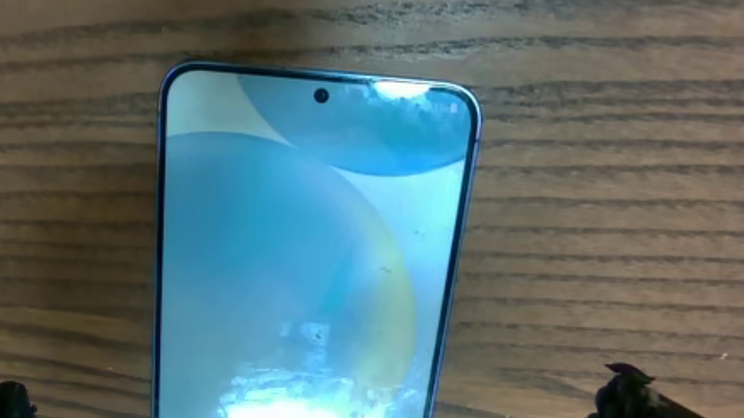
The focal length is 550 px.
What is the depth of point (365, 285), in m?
0.140
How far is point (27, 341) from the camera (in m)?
0.153
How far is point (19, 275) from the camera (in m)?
0.149
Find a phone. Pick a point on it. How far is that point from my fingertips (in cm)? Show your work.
Where the fingertips would meet: pixel (292, 414), depth ≈ 9.5 cm
Phone: pixel (318, 160), depth ≈ 13.2 cm
Forward = object depth - fingertip depth = 13.2 - 9.5 = 3.7 cm
Right of the fingertips ≈ 0.6 cm
Down from the fingertips ≈ -4.8 cm
Distance = √(forward² + right² + down²) = √(3.7² + 0.6² + (-4.8)²) = 6.1 cm
